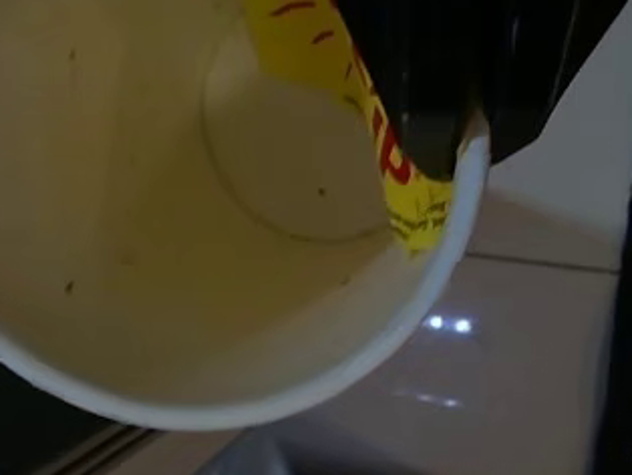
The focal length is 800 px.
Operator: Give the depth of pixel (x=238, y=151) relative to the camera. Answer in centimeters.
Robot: Pixel (x=238, y=151) sits about 17.6 cm away.
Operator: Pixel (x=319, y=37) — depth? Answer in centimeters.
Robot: 14.8 cm from the camera.
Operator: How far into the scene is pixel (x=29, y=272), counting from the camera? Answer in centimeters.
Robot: About 12.4 cm.
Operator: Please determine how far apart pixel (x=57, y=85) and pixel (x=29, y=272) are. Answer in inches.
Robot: Estimated: 1.4 in.
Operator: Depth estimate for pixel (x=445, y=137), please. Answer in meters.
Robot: 0.085 m or so.
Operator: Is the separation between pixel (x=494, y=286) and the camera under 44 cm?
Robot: No.
